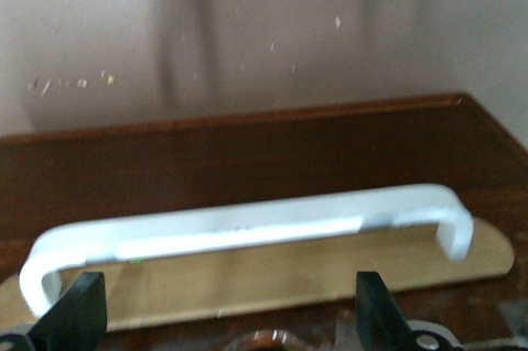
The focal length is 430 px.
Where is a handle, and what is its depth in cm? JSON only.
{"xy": [245, 227], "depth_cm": 16.5}
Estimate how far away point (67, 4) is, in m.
0.247
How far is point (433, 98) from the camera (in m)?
0.308
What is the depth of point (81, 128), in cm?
29.4
